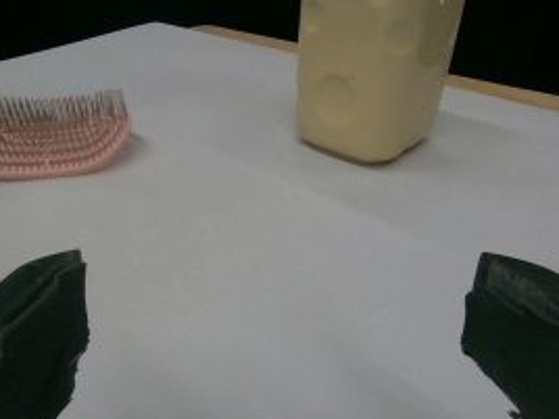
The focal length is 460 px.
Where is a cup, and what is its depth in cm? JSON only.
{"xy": [378, 74], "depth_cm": 26.5}
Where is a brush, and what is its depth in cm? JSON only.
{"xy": [44, 136], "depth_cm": 33.3}
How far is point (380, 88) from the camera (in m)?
0.270
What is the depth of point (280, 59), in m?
0.508
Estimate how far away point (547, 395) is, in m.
0.072
